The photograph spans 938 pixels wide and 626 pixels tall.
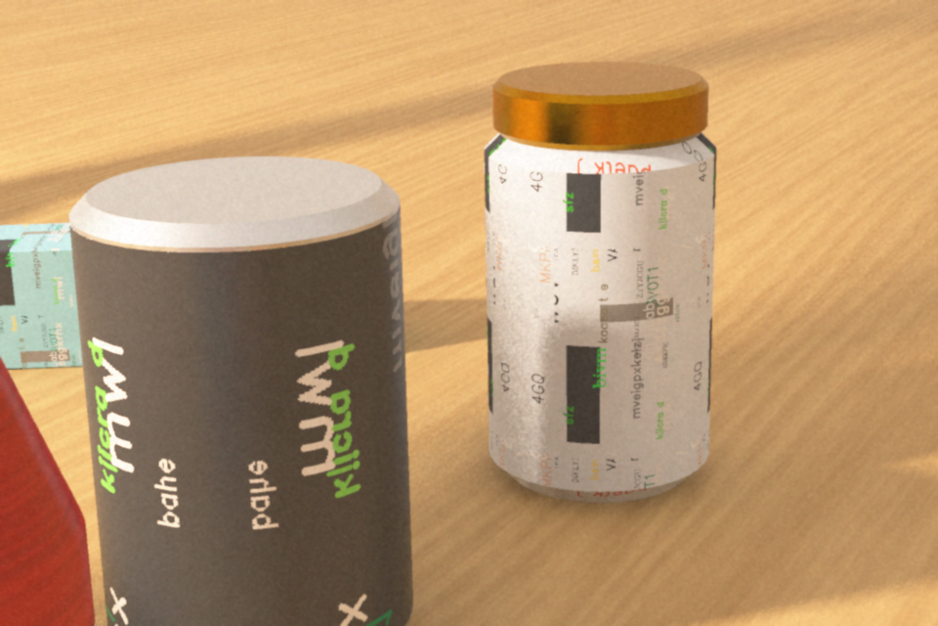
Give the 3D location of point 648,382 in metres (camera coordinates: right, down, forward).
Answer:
(0.049, 0.019, 0.456)

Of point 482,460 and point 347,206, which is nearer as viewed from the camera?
point 347,206

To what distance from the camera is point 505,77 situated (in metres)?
0.46

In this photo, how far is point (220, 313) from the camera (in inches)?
13.48

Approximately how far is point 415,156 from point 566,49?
40.2 cm

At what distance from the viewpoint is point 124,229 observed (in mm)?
345

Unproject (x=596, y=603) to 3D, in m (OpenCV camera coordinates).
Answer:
(0.032, 0.073, 0.413)

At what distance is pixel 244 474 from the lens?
0.35m

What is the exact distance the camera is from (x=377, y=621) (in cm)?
38.0

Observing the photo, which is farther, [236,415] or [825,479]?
[825,479]

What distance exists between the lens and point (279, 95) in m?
1.12

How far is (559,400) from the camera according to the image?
0.46 meters

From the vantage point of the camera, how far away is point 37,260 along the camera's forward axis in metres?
0.58

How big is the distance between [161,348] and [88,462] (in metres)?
0.17

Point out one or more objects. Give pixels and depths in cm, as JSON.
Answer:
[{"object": "can", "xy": [246, 393], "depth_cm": 34.8}]

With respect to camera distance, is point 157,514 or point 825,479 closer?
point 157,514

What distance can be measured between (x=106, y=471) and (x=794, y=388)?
268mm

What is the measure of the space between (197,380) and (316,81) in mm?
847
